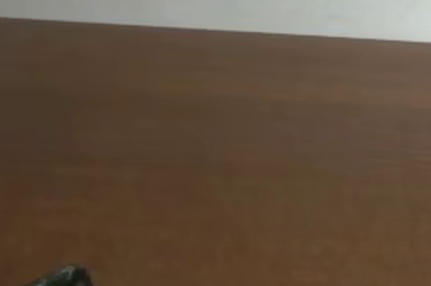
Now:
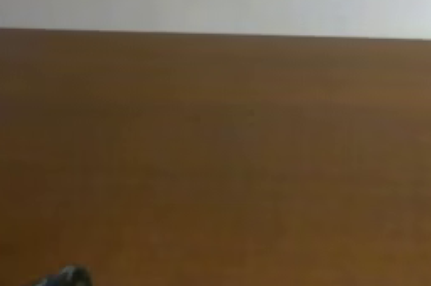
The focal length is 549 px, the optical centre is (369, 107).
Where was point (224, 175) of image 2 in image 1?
[200, 169]
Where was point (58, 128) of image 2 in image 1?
[21, 116]
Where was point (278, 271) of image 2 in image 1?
[253, 273]
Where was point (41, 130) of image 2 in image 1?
[2, 117]
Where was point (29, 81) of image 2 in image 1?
out of view
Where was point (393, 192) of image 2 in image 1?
[384, 192]
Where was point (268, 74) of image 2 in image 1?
[254, 70]
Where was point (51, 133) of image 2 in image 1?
[13, 121]
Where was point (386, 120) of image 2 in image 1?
[378, 119]
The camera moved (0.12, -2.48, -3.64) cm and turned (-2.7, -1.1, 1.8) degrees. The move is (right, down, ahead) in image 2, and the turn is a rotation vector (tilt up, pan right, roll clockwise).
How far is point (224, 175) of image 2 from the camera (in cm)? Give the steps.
In image 1: (200, 169)
Lens distortion: small
Corrected for the turn = (200, 169) rotated by (2.7, 1.1, -1.8) degrees = (214, 148)
Disparity in y = 148 - 175 = -27 px
Pixels from centre = 148 - 107 = 41 px
Depth = (focal length * move down - pixels from centre * move ahead) / disparity = (549 * (-2.48) - 41 * (-3.64)) / (-27) = (-1361.52 - (-149.24)) / (-27) = -1212.28 / (-27) = 44.9 cm
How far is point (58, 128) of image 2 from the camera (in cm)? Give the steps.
In image 1: (21, 116)
Lens distortion: too large to triangulate
Depth: about 50.3 cm
